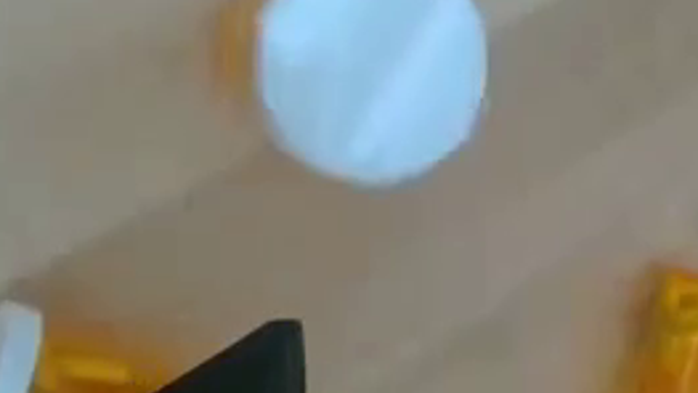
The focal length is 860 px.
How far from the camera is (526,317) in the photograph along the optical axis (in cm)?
25.9

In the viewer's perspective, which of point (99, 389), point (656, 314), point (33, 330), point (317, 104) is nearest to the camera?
point (317, 104)

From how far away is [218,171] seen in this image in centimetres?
22.1

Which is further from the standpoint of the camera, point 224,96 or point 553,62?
point 553,62

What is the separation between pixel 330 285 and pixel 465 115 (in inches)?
3.35

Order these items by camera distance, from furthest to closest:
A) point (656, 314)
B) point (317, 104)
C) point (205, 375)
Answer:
point (656, 314) → point (317, 104) → point (205, 375)

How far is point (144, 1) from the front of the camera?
0.685 ft

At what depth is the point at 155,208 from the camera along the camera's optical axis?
0.715 ft

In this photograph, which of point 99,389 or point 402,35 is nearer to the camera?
point 402,35

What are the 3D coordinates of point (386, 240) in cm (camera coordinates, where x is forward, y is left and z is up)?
(24.0, -1.1, -1.2)

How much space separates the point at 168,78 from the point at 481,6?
8.6 cm

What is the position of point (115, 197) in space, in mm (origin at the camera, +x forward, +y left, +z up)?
(215, 56, 0)

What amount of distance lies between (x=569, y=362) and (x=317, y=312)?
87 mm

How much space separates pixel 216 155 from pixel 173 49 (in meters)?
0.028

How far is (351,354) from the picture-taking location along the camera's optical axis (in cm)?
24.3

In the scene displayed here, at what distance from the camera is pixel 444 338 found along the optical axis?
25.1 centimetres

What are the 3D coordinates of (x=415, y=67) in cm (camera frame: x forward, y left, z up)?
(16.2, -1.3, 2.4)

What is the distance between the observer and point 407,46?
16.1 cm

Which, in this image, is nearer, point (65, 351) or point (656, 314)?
point (65, 351)

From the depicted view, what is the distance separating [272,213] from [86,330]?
0.054m

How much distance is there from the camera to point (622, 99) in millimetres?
257

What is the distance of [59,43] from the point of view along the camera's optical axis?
8.06 inches
